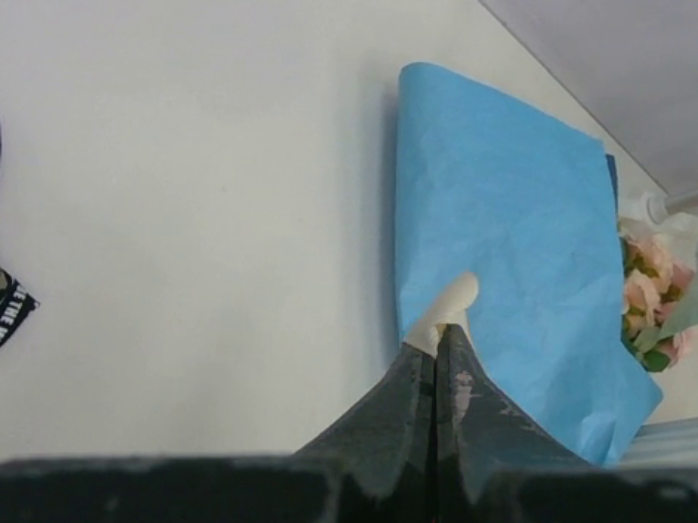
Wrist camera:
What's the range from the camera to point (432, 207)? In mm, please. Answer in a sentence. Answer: The range from the camera to point (432, 207) is 484 mm.
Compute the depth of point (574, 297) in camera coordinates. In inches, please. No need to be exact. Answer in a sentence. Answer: Point (574, 297) is at a depth of 19 in.
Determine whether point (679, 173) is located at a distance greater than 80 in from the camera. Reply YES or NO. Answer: NO
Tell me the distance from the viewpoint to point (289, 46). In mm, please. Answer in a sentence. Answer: The camera sees point (289, 46) at a depth of 533 mm.
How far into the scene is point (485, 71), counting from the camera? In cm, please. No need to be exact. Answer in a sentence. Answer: In camera coordinates, point (485, 71) has a depth of 69 cm.
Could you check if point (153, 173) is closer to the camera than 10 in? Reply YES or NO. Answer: NO
